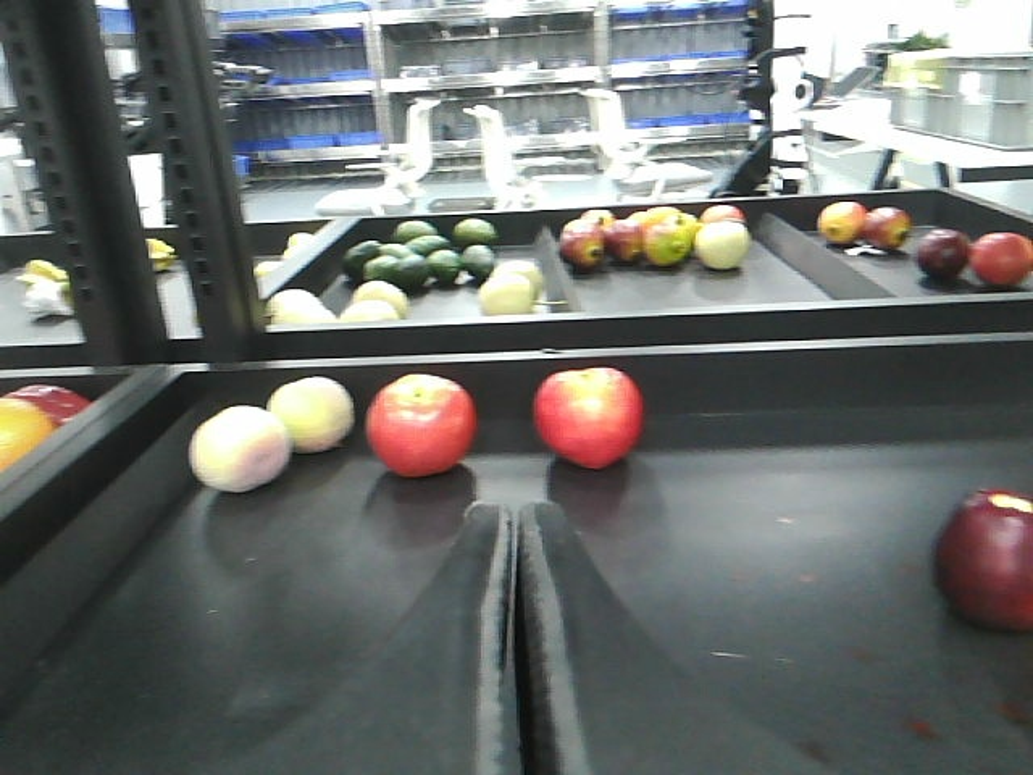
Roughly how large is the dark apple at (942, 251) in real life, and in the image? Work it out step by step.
True span: about 7.6 cm
Endpoints: (942, 228), (942, 280)
Apparent span = 280 - 228 = 52 px
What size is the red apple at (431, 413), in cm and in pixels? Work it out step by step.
True span: about 9.7 cm
Endpoints: (384, 461), (459, 386)
Apparent span = sqrt((459 - 384)^2 + (461 - 386)^2) = 106 px
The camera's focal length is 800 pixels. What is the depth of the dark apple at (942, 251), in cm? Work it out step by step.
Depth = focal length * true span / apparent span = 800 * 7.6 / 52 = 116.9 cm
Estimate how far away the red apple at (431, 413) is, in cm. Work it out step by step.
Depth = focal length * true span / apparent span = 800 * 9.7 / 106 = 73.2 cm
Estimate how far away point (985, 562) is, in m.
0.481
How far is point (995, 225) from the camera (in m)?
1.315
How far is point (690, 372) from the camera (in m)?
0.820
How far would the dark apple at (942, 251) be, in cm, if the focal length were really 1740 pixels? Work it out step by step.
Depth = focal length * true span / apparent span = 1740 * 7.6 / 52 = 254.3 cm
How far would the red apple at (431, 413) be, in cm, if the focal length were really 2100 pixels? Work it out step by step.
Depth = focal length * true span / apparent span = 2100 * 9.7 / 106 = 192.2 cm
